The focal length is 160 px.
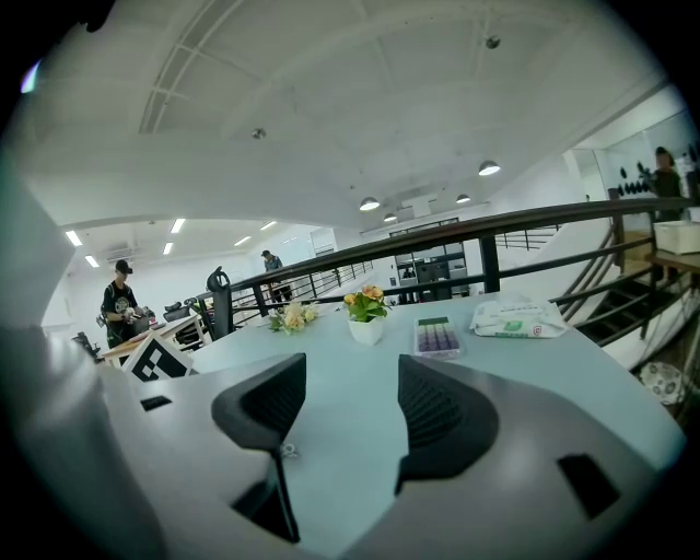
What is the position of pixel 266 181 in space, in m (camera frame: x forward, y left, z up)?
(2.661, 1.594, 1.797)

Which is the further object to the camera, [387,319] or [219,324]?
[219,324]

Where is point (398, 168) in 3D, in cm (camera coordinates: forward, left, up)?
(397.7, -131.1, 294.9)

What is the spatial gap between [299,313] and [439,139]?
454.0 cm

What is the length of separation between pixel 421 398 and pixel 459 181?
6260 millimetres

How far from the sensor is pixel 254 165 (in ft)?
7.754

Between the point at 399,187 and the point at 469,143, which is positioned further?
the point at 399,187

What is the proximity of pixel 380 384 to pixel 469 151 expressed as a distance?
5283 millimetres

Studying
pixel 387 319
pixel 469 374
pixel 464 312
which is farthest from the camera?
pixel 387 319

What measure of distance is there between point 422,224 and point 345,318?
6.402 m

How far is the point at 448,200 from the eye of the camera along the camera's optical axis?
4983 mm

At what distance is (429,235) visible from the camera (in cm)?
59.9

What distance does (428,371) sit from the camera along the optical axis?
74mm

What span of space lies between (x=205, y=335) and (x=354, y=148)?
14.678ft

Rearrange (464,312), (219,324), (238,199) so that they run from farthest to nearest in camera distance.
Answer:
(238,199) > (219,324) > (464,312)

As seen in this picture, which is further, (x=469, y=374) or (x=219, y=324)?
(x=219, y=324)

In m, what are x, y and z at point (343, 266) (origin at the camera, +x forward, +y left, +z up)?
(0.800, 0.034, 0.048)

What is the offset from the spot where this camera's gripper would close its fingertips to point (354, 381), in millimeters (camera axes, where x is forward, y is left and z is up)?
(167, -14, -140)

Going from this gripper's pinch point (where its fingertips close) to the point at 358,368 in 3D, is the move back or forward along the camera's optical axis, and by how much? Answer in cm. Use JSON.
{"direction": "forward", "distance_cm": 20.5}

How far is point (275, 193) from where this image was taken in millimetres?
2898

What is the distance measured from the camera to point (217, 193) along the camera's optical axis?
195.7cm

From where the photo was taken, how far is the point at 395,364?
294mm

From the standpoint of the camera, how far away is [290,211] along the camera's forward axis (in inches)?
131.85

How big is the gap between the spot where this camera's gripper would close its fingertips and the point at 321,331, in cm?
45.9

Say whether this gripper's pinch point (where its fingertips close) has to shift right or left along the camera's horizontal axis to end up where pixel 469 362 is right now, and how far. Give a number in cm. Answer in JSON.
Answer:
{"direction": "right", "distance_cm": 21.7}

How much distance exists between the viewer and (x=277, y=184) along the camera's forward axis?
2880 millimetres

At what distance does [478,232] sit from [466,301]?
27.1cm
